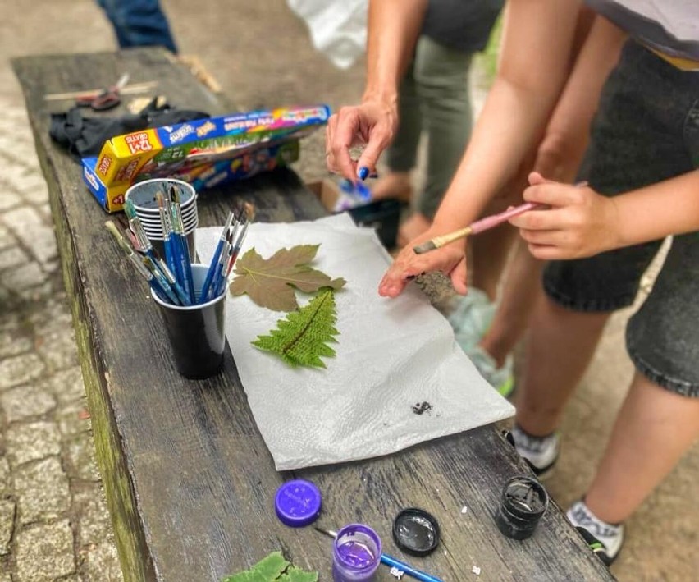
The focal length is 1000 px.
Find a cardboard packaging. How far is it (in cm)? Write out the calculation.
Location: (201, 143)
Edge pixels: (94, 167), (329, 113)
Size in pixels = √((329 − 94)² + (167 − 113)²) = 241 px
Physical size ≈ 26.8 cm
Distance = focal length × physical size ÷ size in pixels = 1000 × 26.8 ÷ 241 = 111.2 cm
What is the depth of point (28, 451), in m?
1.353
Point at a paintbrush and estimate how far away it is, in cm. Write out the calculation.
Location: (475, 228)
Edge pixels: (413, 249), (541, 205)
Size in pixels = √((541 − 413)² + (249 − 205)²) = 135 px
Physical size ≈ 13.2 cm
Distance = focal length × physical size ÷ size in pixels = 1000 × 13.2 ÷ 135 = 97.8 cm
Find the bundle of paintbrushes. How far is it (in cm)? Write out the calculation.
Location: (177, 252)
Edge pixels: (107, 227), (233, 263)
Size in pixels = √((233 − 107)² + (263 − 227)²) = 131 px
Physical size ≈ 11.5 cm
Distance = focal length × physical size ÷ size in pixels = 1000 × 11.5 ÷ 131 = 87.8 cm
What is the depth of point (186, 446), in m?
0.862
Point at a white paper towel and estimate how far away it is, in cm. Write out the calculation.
Location: (363, 358)
Edge pixels: (198, 232), (457, 432)
Size in pixels = √((457 − 198)² + (432 − 232)²) = 327 px
Physical size ≈ 30.4 cm
Distance = focal length × physical size ÷ size in pixels = 1000 × 30.4 ÷ 327 = 93.0 cm
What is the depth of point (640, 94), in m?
1.126
